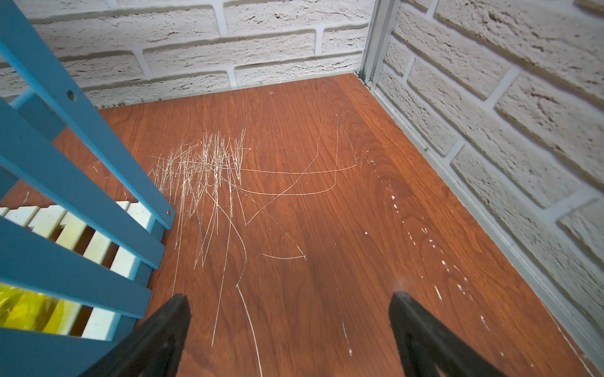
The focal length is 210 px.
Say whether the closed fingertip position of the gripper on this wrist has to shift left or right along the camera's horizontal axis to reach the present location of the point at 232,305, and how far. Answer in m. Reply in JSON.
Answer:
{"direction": "left", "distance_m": 0.052}

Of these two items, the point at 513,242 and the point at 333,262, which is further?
the point at 513,242

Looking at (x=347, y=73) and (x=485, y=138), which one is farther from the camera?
(x=347, y=73)

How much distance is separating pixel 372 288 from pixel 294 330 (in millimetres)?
78

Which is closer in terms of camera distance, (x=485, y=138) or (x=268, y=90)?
(x=485, y=138)

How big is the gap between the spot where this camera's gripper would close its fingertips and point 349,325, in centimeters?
11.1

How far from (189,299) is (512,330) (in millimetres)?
276

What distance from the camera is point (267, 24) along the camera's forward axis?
368 mm

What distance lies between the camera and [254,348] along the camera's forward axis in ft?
0.550

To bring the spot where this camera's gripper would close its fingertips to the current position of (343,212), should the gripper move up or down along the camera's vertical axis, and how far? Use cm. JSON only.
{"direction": "up", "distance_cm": 2.1}

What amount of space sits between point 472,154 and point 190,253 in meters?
0.352

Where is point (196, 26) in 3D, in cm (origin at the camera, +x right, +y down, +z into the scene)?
(-15.4, -24.1, 34.5)

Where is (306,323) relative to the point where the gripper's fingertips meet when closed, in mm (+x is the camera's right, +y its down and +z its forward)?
(12, 57, 82)

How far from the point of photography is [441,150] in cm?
31.5

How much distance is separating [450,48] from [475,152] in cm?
13.0

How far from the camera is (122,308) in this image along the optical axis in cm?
15.8

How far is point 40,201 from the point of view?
10.19 inches

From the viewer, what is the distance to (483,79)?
0.242 meters

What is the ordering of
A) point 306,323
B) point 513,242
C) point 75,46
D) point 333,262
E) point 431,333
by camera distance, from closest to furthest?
point 431,333 < point 306,323 < point 333,262 < point 513,242 < point 75,46

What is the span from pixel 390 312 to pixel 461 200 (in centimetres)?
26.2

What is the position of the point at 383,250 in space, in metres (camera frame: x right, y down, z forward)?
(0.093, 0.062, 0.215)

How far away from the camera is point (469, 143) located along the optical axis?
27.1cm

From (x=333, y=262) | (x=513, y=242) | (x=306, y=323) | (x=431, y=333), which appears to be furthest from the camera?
(x=513, y=242)

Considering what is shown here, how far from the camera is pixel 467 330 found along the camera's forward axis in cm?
17.5

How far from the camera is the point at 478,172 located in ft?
0.876

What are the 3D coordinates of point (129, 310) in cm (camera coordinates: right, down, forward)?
(-12.6, 9.1, 16.5)
